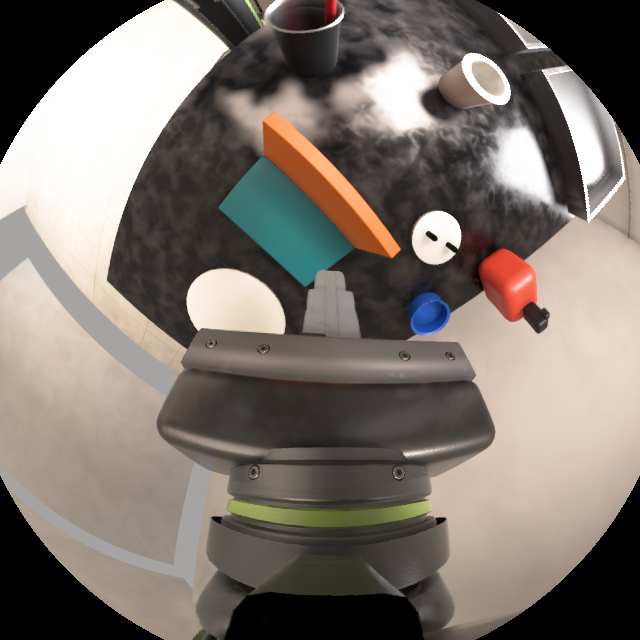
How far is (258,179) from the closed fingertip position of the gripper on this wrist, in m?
0.25

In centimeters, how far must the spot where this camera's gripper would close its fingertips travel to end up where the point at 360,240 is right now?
16.1

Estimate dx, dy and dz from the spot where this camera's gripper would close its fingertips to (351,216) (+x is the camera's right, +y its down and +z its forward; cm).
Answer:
(3.0, -9.4, 7.2)

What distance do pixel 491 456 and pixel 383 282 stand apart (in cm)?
77.1

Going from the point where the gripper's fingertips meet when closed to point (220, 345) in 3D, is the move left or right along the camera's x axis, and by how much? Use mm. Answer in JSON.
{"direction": "left", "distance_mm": 43}

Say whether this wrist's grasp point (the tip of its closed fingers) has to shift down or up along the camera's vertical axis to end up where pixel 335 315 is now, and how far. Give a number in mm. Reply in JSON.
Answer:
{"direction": "down", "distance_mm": 26}

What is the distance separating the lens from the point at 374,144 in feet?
0.85

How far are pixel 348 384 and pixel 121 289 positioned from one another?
71.3 cm

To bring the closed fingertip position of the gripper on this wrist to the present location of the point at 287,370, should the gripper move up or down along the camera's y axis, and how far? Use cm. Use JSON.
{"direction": "down", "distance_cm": 4.5}

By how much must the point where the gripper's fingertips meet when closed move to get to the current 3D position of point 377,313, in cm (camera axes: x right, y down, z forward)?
(12.2, 1.4, 31.0)

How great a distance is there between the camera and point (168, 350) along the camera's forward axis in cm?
198.0

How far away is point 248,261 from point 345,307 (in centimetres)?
34.2

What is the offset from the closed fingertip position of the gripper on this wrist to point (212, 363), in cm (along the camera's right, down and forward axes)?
(-4.3, 4.3, -9.6)

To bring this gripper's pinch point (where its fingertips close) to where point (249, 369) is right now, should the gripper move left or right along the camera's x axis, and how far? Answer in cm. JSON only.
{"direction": "left", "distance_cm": 3.0}

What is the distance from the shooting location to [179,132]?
0.22 metres

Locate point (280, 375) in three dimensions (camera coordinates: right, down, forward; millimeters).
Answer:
(-12, 17, 64)

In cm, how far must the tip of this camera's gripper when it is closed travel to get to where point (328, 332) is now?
7.0

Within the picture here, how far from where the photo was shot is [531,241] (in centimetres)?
31.6

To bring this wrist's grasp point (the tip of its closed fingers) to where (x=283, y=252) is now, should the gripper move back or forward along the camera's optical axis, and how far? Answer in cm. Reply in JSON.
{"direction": "forward", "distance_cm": 19.7}

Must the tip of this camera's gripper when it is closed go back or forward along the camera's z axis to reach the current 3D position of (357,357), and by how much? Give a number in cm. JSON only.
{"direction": "back", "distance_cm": 9.0}
